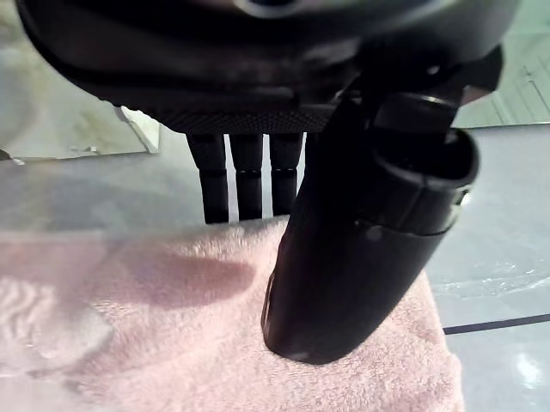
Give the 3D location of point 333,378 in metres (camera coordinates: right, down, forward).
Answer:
(0.025, 0.087, 0.141)

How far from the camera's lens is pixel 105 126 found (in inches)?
9.81

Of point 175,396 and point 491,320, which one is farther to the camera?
point 491,320

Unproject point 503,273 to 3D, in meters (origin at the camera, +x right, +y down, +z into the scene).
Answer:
(0.184, 0.048, 0.223)

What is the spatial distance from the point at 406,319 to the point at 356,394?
0.05m

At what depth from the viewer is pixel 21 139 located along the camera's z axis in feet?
0.87

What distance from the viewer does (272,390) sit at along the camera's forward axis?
13.8cm

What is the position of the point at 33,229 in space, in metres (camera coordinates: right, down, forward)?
(-0.240, 0.012, 0.244)

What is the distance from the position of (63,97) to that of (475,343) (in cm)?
39.6

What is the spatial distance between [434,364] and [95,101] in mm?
321

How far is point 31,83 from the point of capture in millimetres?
209

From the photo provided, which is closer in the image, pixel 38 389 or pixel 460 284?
pixel 38 389

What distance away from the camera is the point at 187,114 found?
66 millimetres

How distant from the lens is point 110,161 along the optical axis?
0.889 ft

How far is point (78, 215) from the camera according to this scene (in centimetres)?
25.0

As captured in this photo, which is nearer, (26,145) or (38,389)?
(38,389)

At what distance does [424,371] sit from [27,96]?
36.0 cm

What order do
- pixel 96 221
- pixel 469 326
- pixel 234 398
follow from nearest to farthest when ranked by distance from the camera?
pixel 234 398, pixel 469 326, pixel 96 221

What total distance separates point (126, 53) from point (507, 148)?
0.34 meters

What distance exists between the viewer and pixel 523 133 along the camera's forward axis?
0.28 meters

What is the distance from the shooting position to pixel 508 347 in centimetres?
20.1

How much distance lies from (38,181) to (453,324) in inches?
16.03

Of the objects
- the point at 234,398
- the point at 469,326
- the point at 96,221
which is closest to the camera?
the point at 234,398
